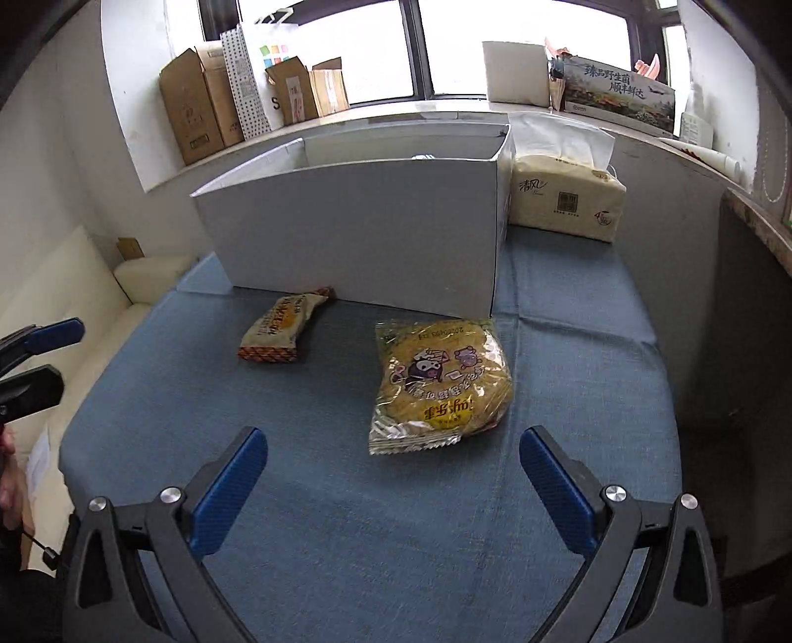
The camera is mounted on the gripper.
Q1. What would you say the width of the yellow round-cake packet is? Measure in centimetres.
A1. 7.7 cm

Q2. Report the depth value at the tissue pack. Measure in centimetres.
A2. 26.3 cm

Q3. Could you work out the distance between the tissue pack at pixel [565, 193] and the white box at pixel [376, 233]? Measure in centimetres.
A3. 22.8 cm

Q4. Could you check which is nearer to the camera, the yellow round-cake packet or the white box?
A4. the yellow round-cake packet

